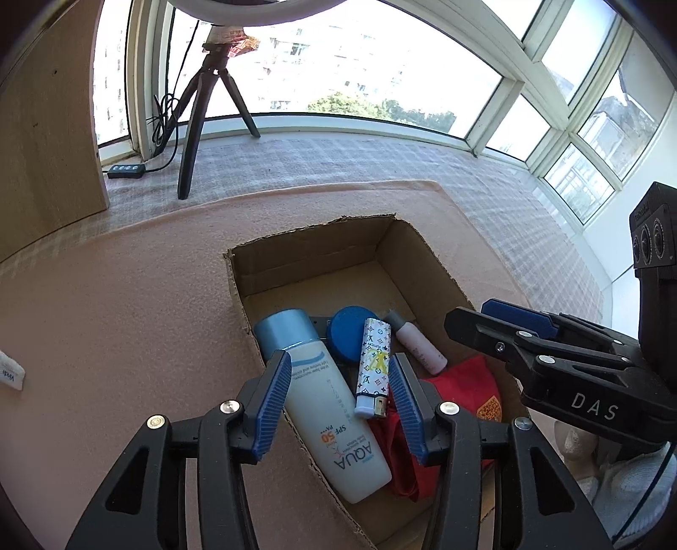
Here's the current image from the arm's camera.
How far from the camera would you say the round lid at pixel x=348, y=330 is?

Roughly 20.6 cm

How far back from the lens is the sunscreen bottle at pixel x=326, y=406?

Roughly 15.0 cm

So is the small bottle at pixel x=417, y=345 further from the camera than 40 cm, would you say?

No

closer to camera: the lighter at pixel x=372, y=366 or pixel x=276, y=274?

The lighter at pixel x=372, y=366

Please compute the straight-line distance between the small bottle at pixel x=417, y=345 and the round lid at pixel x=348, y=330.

Roughly 6.4 cm

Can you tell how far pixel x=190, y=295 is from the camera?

Roughly 20.3 cm

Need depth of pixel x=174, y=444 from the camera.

Roughly 6.0 cm

